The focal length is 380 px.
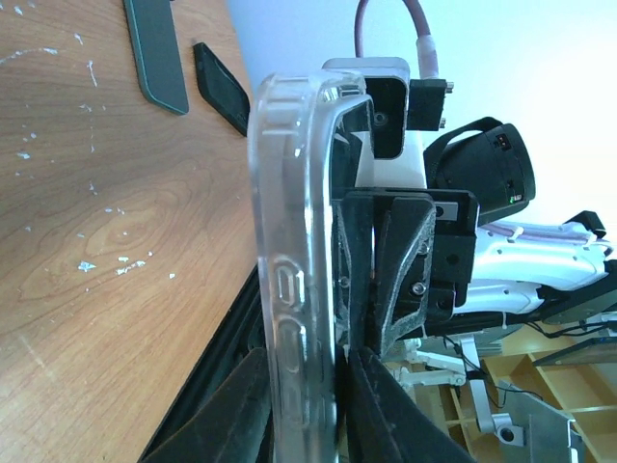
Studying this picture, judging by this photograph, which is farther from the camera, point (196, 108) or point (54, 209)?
point (196, 108)

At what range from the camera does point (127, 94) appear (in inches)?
12.23

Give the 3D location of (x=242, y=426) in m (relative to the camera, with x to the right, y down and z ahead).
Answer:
(-0.010, 0.032, 0.062)

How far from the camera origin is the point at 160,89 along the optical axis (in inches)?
13.83

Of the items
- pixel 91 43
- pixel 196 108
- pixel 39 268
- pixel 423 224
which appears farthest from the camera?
pixel 196 108

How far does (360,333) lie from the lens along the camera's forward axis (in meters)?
0.120

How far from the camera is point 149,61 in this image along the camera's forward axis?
0.341 metres

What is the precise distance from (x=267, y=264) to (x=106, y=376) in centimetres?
21.2

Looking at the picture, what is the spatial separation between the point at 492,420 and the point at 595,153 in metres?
0.561

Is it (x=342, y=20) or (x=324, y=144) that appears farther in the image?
(x=342, y=20)

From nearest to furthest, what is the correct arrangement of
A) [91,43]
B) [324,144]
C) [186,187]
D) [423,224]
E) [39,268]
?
1. [324,144]
2. [423,224]
3. [39,268]
4. [91,43]
5. [186,187]

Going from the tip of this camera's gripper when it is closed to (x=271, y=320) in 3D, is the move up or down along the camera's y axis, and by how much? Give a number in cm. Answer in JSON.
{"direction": "up", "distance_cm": 1.7}

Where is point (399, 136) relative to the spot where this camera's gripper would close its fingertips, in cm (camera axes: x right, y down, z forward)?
(4.4, -8.1, 8.6)

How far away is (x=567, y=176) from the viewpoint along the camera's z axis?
69.7 cm

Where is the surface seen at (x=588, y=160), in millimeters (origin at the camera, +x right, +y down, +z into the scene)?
(518, -132, 681)

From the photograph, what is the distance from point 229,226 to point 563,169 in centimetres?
62.6

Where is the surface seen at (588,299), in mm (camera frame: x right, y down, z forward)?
(293, 69, 386)

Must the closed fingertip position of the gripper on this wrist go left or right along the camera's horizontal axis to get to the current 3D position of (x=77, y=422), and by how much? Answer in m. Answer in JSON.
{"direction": "left", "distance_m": 0.127}

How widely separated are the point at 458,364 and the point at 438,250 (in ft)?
2.328

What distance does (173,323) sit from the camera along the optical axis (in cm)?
31.0

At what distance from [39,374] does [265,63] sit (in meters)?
0.634

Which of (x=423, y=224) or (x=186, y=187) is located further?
(x=186, y=187)

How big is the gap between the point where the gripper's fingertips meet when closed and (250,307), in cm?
38.0

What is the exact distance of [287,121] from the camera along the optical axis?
0.235ft

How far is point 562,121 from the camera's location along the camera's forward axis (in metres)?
0.664

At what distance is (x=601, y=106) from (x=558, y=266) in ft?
1.533

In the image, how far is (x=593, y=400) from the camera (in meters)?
3.498
